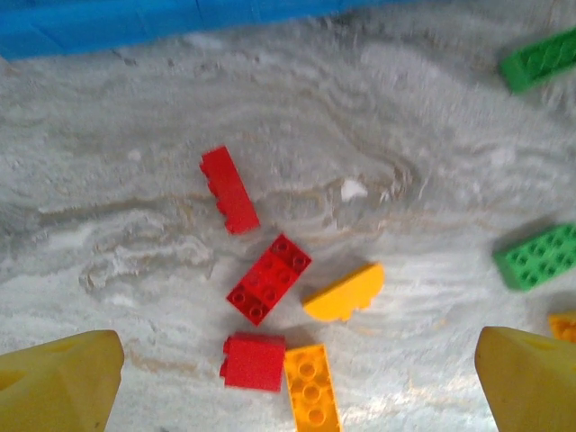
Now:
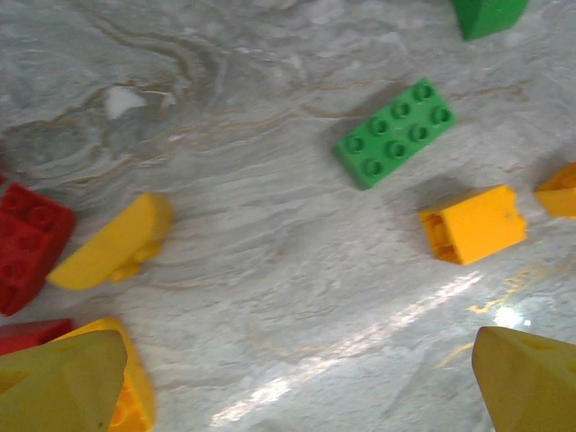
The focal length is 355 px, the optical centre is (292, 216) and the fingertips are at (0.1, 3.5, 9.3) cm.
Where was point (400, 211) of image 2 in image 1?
[535, 312]
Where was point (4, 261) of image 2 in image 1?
[267, 287]
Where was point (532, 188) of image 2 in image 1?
out of view
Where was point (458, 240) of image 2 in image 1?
out of view
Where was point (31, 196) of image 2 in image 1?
[292, 245]
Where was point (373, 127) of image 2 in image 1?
[534, 249]
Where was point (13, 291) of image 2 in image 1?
[264, 309]
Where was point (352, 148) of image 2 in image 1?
[517, 261]
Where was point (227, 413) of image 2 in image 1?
out of view
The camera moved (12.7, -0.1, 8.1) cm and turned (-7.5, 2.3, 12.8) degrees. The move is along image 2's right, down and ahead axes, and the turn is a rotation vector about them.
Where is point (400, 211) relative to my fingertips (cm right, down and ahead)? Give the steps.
Match in image 1: (535, 312)
Lens distortion: small
With the camera's turn undone = (535, 312) rotated by (7.5, -2.3, -12.8) degrees = (520, 210)
Shift in x = 520 - 400 = 120 px
Pixels from centre = 520 - 292 = 228 px
Depth = (focal length * move right - pixels from centre * move ahead) / shift = (355 * 12.7 - 228 * 8.1) / 120 = (4508.5 - 1846.8) / 120 = 2661.7 / 120 = 22.2 cm
Right of the camera = (x - centre x) * depth / focal length = (400 - 292) * 22.2 / 355 = 6.8 cm
Down from the camera = (y - centre y) * depth / focal length = (211 - 216) * 22.2 / 355 = -0.3 cm
From the fingertips = (right, down, depth) - fingertips = (6.8, -0.3, 22.2) - (0.1, 3.5, 9.3) = (6.7, -3.8, 12.9) cm
Between the fingers? no
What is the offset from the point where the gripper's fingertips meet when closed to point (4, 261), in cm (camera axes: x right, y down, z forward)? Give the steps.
Match in image 1: (267, 287)
Lens distortion: small
With the camera's turn undone = (267, 287) rotated by (7.5, -2.3, -12.8) degrees = (264, 245)
Shift in x = 264 - 4 = 260 px
Pixels from centre = 264 - 292 = -28 px
Depth = (focal length * move right - pixels from centre * move ahead) / shift = (355 * 12.7 - (-28) * 8.1) / 260 = (4508.5 - (-226.8)) / 260 = 4735.3 / 260 = 18.2 cm
Right of the camera: about -15.0 cm
Down from the camera: about 2.3 cm
From the fingertips = (right, down, depth) - fingertips = (-15.0, 2.3, 18.2) - (0.1, 3.5, 9.3) = (-15.1, -1.2, 8.9) cm
Between the fingers? no
